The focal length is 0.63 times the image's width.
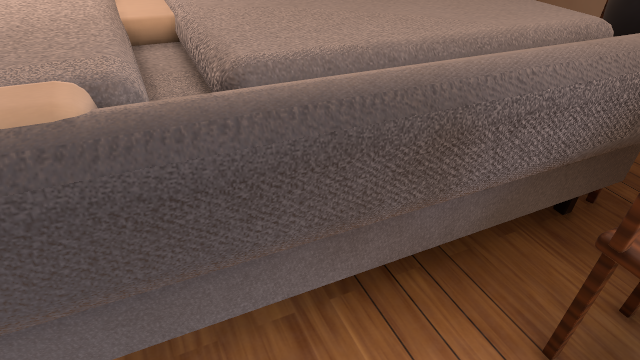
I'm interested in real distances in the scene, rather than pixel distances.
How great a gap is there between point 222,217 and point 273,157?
0.151 m

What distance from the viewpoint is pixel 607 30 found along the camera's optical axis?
1.430 meters

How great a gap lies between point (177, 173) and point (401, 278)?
3.395 feet

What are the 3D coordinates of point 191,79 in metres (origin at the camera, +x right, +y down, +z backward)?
(-0.360, -0.281, -1.147)

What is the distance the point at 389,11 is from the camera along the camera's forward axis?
1.395m

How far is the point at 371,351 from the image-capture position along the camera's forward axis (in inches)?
49.43

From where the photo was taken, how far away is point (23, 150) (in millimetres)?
623

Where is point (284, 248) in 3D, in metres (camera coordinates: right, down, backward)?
(-0.080, 0.154, -0.921)

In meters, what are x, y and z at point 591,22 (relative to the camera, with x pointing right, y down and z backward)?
(0.938, -0.544, -1.417)

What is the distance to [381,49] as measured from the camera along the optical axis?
1088 millimetres

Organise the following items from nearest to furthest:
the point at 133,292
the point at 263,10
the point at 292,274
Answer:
the point at 133,292
the point at 292,274
the point at 263,10

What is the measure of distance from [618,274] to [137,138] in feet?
5.707

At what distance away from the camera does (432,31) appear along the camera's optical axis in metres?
1.210

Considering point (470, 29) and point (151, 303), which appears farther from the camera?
point (470, 29)

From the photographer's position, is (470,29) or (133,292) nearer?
(133,292)

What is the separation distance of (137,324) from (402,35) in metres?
1.013

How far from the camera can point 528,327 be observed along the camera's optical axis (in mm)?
1349

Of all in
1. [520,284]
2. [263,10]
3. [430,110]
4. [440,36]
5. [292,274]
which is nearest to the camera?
[430,110]

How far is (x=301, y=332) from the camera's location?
1.300 m

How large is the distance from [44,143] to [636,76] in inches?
57.34

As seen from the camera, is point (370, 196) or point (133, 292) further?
point (370, 196)

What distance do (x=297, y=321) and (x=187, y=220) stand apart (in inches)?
28.36

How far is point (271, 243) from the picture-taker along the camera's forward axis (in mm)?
880
